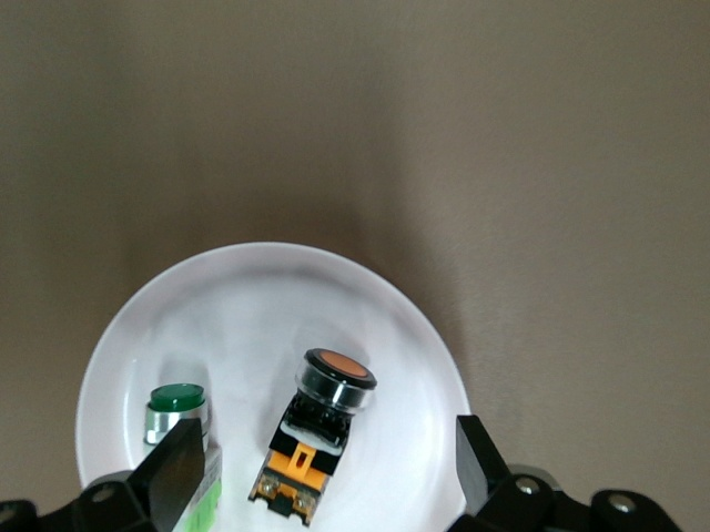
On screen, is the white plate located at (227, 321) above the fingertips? Yes.
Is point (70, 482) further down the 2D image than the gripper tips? Yes.
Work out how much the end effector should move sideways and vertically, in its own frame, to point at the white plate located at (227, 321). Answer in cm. 5.2 cm to the left; 2.8 cm up.
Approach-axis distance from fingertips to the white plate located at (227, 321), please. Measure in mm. Approx. 50 mm.
